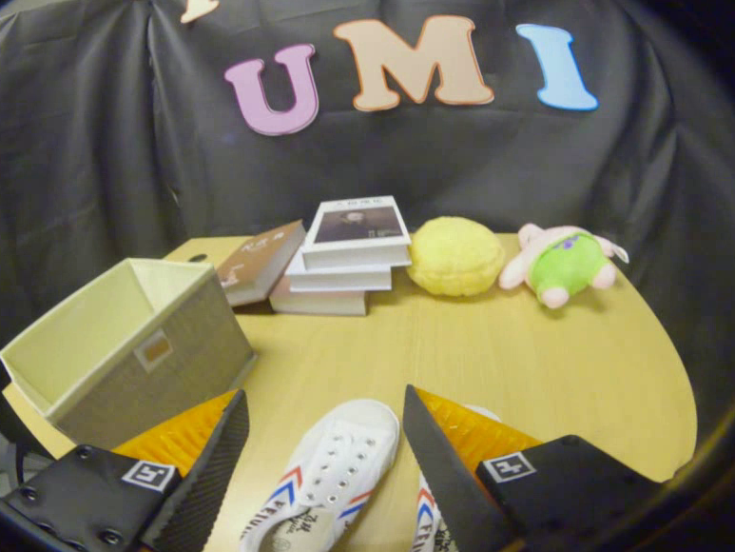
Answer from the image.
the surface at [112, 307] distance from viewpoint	34.3 cm.
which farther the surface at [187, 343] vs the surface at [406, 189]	The surface at [406, 189].
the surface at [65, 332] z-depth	25.7 cm.
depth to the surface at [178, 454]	7.3 cm.
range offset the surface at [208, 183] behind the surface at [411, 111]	23.5 cm.
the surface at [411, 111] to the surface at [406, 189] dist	24.2 cm.
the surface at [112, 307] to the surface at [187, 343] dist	19.3 cm.
